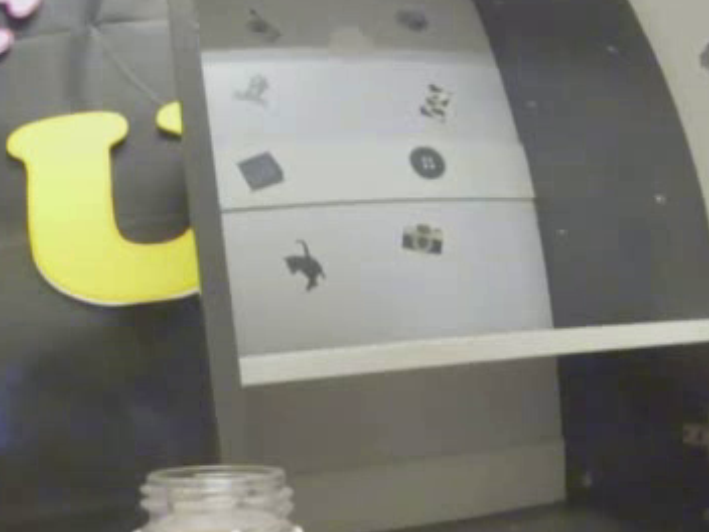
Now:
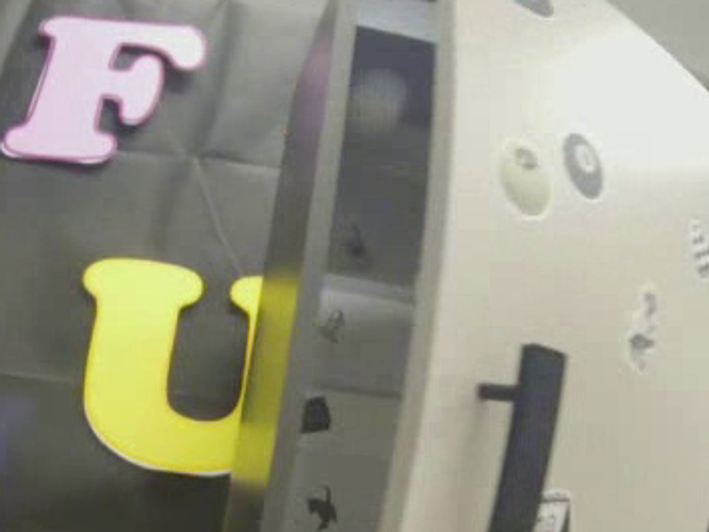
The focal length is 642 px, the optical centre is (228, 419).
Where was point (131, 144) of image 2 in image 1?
[27, 32]
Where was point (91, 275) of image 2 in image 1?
[14, 142]
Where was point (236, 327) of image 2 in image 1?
[171, 149]
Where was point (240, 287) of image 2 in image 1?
[164, 113]
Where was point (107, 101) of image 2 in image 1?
out of view
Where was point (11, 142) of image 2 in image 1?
out of view
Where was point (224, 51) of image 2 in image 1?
out of view
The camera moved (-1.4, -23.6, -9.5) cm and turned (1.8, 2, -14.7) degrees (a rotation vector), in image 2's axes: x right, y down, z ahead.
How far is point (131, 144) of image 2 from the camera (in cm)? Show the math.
Match in image 1: (27, 32)
Lens distortion: too large to triangulate
Estimated depth ~ 90.1 cm
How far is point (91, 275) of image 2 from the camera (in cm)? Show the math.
Match in image 1: (14, 142)
Lens distortion: too large to triangulate
Estimated depth ~ 87.7 cm
